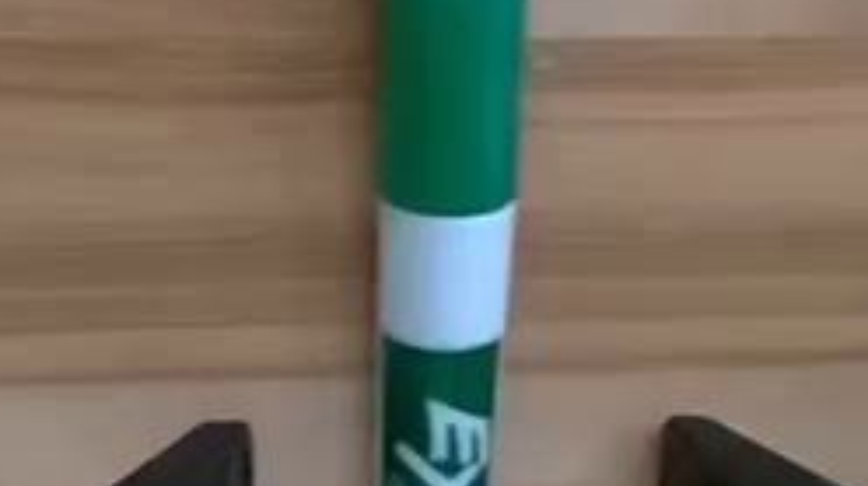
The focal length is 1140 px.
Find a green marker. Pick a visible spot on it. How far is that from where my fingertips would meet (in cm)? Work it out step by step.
Where the fingertips would meet: pixel (469, 463), depth ≈ 10.9 cm
Green marker: pixel (449, 36), depth ≈ 8.4 cm
Ahead = object depth − fingertip depth = 8.4 − 10.9 = -2.5 cm
Right of the fingertips ≈ -0.4 cm
Down from the fingertips ≈ -3.6 cm
Distance = √(ahead² + right² + down²) = √((-2.5)² + (-0.4)² + (-3.6)²) = 4.4 cm
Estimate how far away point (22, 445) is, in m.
0.106
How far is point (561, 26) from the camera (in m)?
0.094
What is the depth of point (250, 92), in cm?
9.4
